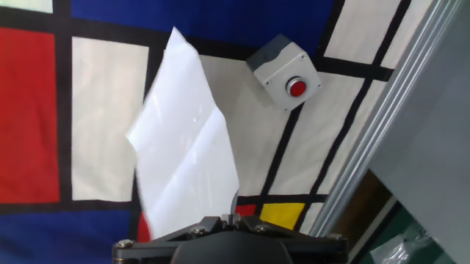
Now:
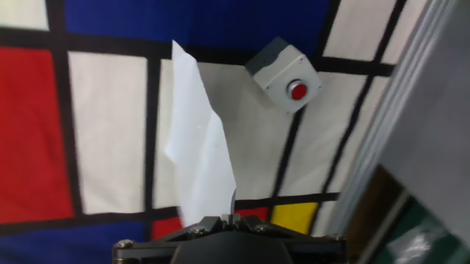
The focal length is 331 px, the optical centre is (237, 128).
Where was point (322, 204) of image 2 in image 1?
[310, 205]
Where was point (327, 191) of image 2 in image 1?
[317, 192]
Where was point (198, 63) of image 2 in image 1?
[200, 55]
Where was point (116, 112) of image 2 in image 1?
[113, 99]
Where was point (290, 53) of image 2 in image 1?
[292, 50]
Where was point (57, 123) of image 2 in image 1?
[52, 106]
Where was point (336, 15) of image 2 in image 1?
[339, 17]
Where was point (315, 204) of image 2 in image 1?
[303, 205]
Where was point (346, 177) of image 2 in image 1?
[337, 179]
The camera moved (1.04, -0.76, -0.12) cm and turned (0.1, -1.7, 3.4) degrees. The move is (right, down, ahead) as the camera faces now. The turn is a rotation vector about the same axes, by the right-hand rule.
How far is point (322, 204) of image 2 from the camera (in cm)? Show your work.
Same point in image 1: (310, 205)
Lens distortion: small
With the camera's turn undone = (310, 205) rotated by (-0.1, 1.7, -3.4) degrees = (325, 201)
Parallax in x = 325 - 322 = 3 px, too small to triangulate
Depth by eye: about 78.9 cm
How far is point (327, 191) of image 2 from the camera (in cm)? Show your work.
Same point in image 1: (317, 192)
Lens distortion: small
With the camera's turn undone = (317, 192) rotated by (-0.1, 1.7, -3.4) degrees = (331, 188)
Parallax in x = 331 - 327 = 4 px, too small to triangulate
Depth by eye: about 76.8 cm
